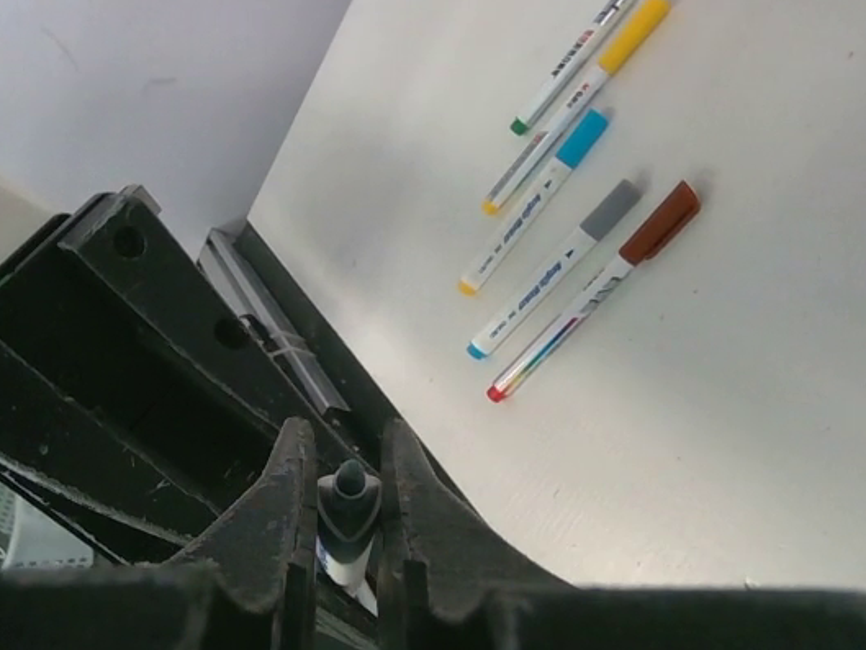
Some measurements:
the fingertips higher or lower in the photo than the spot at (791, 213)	lower
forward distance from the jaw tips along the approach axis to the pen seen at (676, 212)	6.5 inches
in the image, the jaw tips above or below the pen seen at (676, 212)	below
